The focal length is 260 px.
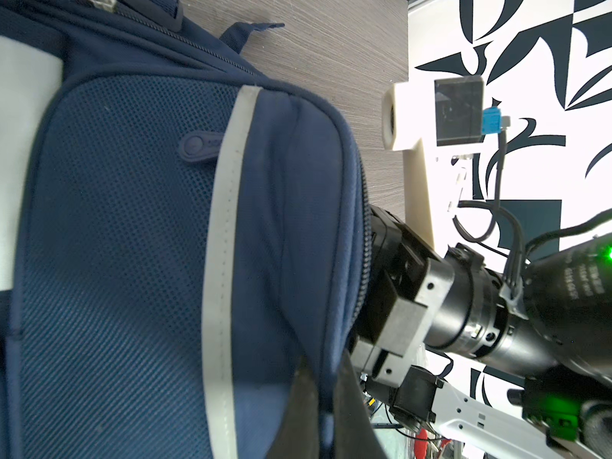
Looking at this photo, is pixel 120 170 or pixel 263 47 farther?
pixel 263 47

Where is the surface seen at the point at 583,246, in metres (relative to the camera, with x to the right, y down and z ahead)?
(0.126, 0.007, 0.109)

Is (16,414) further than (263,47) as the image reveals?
No

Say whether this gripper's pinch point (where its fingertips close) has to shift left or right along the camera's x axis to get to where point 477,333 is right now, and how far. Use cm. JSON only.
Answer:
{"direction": "right", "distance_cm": 9.0}

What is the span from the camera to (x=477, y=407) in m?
0.360

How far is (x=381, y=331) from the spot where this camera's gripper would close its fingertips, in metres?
0.038

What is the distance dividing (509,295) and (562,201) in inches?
22.03

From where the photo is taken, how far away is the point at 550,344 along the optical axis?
13.0 centimetres

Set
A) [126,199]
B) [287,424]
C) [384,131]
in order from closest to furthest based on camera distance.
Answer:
[287,424], [126,199], [384,131]

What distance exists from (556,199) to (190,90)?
0.697 metres

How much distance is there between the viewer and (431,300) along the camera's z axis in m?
0.113

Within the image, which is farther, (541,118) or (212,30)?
(541,118)

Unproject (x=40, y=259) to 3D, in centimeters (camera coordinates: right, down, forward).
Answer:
(-10.8, 1.1, 11.2)

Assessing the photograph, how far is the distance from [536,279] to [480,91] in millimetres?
96

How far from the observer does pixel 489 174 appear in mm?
579

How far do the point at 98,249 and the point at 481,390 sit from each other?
2.902 ft

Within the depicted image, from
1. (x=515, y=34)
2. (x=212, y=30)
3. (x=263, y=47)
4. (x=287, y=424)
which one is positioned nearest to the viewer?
(x=287, y=424)

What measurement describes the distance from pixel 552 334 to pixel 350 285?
0.396 ft

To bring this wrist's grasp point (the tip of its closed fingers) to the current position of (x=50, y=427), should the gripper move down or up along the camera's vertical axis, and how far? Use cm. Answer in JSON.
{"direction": "down", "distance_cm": 2.5}

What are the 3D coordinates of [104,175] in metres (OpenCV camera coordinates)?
(-0.083, -0.021, 0.110)

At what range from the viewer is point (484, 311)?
136 mm

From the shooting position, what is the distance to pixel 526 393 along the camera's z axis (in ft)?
0.504

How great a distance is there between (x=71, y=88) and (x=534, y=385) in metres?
0.289

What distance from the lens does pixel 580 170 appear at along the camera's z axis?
472 mm

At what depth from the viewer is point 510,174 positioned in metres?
0.552

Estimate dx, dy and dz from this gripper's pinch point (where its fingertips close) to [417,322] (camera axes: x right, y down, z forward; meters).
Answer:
(0.046, -0.008, 0.019)

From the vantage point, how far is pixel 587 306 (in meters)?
0.104
